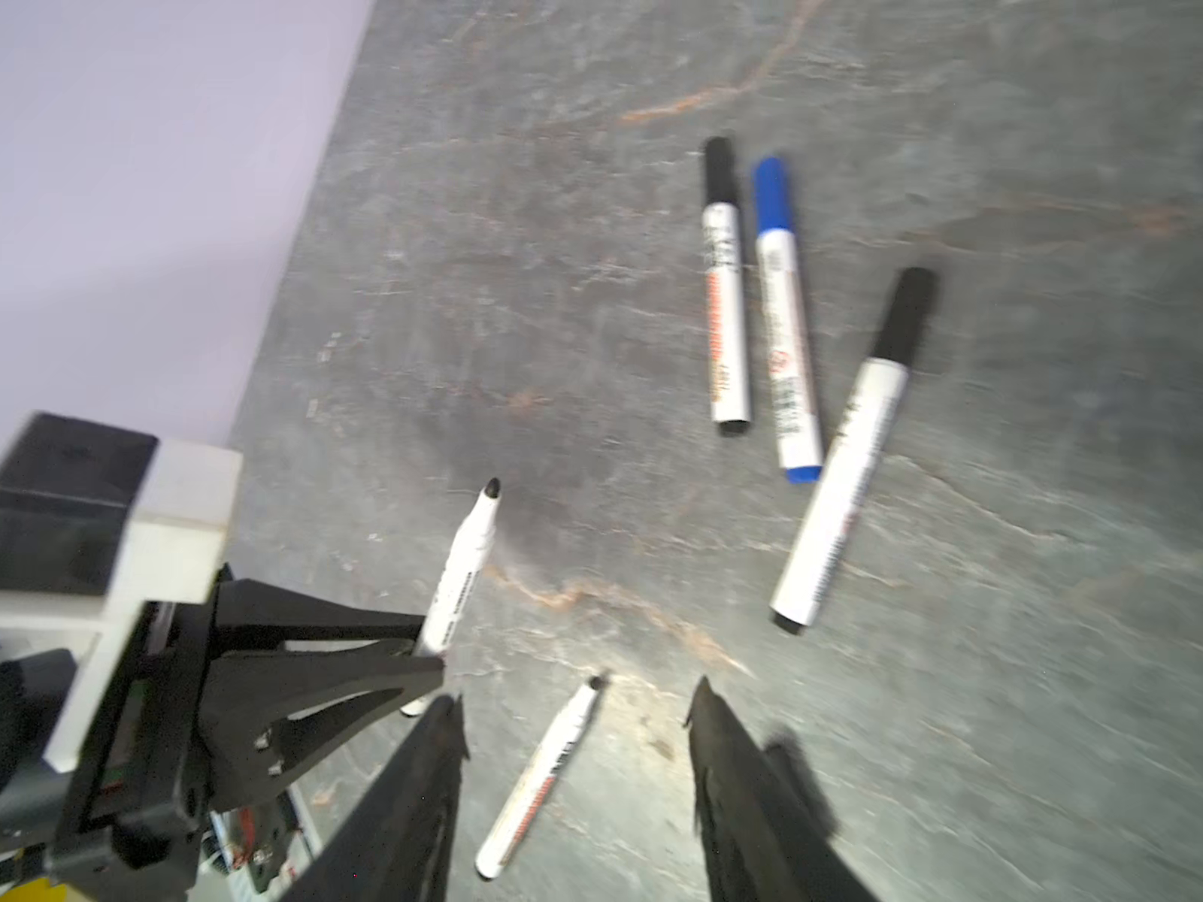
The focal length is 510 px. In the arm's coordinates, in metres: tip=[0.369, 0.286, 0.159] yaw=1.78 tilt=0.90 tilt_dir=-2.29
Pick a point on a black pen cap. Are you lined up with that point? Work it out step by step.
Black pen cap: at (916, 292)
Going straight down, the gripper lands at: (778, 628)
Gap right in the image ≈ 0.061 m
Gap up in the image ≈ 0.117 m
Image right, in the arm's axes = (cos(yaw), sin(yaw)) = (cos(1.78), sin(1.78)) = (-0.208, 0.978)
Image up, in the arm's axes = (-sin(yaw), cos(yaw)) = (-0.978, -0.208)
Move = gap right × image right + gap up × image up = 0.061 × (-0.208, 0.978) + 0.117 × (-0.978, -0.208) = (-0.127, 0.035) m
New position = tip + move = (0.369, 0.286) + (-0.127, 0.035) = (0.242, 0.321) m
Length of the move = √((-0.127)² + 0.035²) = 0.132 m
Lined up (within 0.02 m)? 0.132 ≥ 0.02, so no
